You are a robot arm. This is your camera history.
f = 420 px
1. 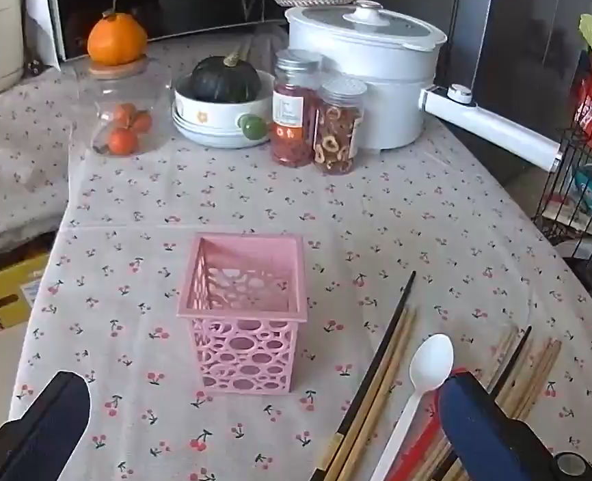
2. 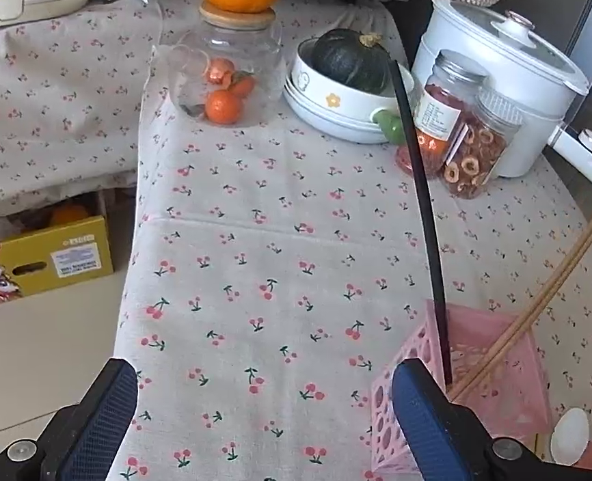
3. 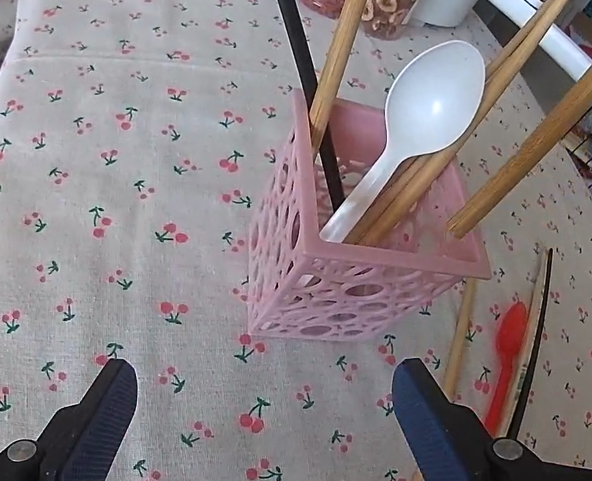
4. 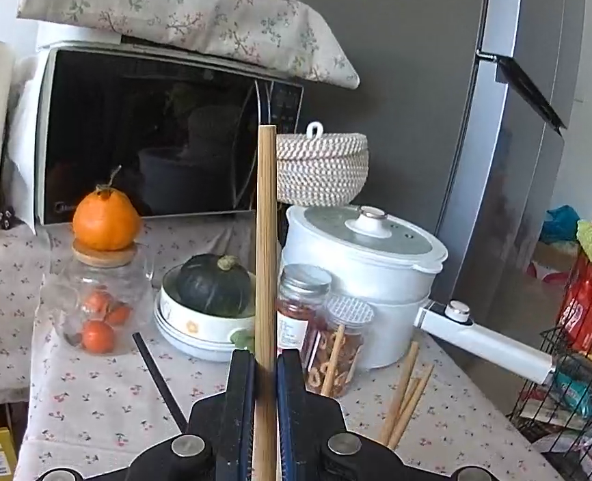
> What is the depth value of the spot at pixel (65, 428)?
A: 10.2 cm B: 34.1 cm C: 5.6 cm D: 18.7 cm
B
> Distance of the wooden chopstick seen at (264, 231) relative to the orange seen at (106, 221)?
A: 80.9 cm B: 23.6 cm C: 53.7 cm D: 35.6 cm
D
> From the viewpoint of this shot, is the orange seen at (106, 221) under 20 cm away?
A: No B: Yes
A
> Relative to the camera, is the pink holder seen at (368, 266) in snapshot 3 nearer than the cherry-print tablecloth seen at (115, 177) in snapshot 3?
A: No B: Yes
B
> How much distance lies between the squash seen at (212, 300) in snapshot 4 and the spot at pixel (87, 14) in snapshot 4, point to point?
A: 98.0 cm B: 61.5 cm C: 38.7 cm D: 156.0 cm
C
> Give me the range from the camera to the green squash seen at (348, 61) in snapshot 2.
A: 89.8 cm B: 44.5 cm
B
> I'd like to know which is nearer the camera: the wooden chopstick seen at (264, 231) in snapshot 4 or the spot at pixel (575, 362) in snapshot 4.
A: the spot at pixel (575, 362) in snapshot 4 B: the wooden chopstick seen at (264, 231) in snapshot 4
B
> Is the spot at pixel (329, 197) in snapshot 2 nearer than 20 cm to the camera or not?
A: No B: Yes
A
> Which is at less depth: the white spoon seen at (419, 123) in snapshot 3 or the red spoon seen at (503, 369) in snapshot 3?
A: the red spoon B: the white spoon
B
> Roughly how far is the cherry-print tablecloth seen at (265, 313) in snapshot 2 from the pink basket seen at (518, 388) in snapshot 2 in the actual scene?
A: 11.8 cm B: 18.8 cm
B
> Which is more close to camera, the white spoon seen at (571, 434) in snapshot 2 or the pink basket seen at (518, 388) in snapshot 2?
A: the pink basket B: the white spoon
A
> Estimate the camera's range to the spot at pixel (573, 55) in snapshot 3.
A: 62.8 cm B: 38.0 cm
B
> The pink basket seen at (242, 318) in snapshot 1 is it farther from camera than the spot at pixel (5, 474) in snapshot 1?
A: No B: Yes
B
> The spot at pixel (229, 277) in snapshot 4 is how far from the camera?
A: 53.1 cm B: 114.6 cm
A
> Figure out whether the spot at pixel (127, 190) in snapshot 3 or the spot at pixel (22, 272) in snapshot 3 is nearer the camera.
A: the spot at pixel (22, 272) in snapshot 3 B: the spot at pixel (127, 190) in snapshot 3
A
